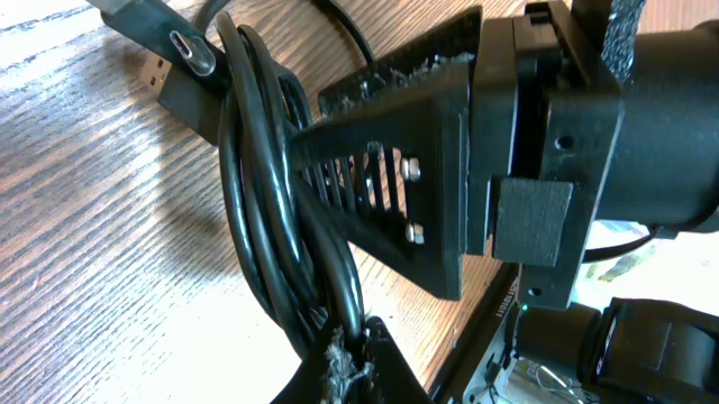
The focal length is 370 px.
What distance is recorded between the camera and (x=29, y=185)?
0.117m

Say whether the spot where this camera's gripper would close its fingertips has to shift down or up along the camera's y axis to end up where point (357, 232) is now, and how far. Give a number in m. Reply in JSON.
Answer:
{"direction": "up", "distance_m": 0.024}

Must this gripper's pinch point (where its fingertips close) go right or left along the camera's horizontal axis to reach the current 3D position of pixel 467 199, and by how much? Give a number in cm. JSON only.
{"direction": "right", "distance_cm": 2.7}

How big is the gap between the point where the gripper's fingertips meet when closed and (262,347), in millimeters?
113

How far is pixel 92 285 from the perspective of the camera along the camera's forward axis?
5.24 inches

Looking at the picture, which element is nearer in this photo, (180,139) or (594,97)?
(594,97)

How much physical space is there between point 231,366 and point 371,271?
97 millimetres

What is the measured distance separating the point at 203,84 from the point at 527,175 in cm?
9.5

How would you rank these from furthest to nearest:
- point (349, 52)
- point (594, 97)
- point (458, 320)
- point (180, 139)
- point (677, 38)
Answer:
point (458, 320)
point (349, 52)
point (180, 139)
point (677, 38)
point (594, 97)

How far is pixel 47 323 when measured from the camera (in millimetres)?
126

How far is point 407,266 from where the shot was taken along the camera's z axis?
0.376 feet

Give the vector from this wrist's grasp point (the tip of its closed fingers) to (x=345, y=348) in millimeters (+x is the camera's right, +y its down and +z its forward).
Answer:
(-2, -2, -16)

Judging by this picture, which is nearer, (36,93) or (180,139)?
(36,93)

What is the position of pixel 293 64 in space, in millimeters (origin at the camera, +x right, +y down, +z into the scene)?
(-32, -66, 174)

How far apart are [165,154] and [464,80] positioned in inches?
4.64

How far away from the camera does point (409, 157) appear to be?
91 millimetres

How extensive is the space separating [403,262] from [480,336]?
0.814 feet

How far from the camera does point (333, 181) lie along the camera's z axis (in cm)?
11.1

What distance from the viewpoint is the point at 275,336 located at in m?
0.192

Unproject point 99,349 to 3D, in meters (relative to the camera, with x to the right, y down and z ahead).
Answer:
(-0.100, 0.056, 0.138)

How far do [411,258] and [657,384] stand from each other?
0.782 feet

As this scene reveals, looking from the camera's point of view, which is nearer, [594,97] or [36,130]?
[594,97]

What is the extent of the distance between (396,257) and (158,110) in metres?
0.105

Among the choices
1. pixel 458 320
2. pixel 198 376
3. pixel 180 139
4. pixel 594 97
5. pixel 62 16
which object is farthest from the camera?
pixel 458 320

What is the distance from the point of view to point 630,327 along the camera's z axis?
10.27 inches

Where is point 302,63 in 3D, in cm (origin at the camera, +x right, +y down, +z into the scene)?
(-2.8, -6.8, 17.7)

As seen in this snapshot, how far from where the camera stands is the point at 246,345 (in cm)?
18.2
